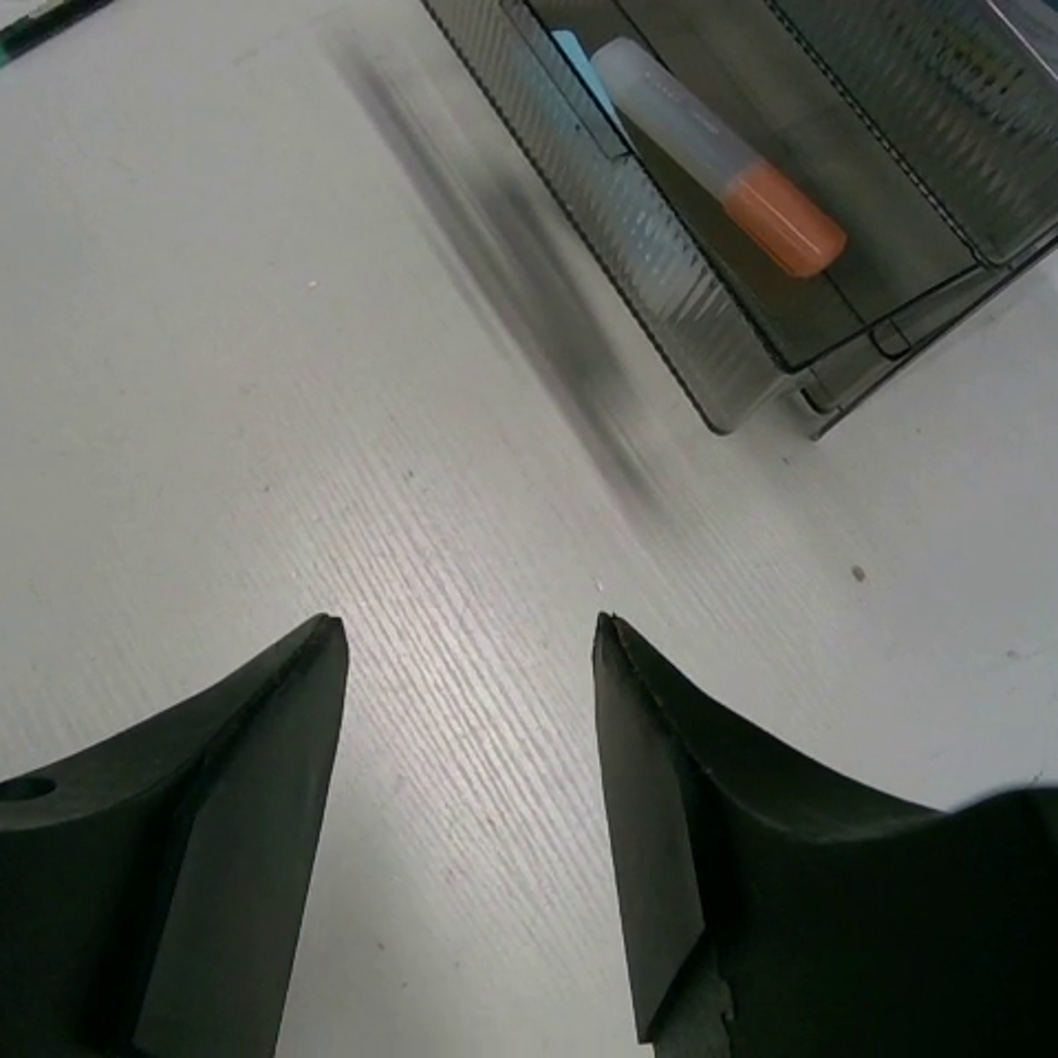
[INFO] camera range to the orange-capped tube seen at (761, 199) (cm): 31.1
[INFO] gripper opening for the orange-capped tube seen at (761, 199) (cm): 2.2
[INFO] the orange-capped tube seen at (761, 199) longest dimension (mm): 119
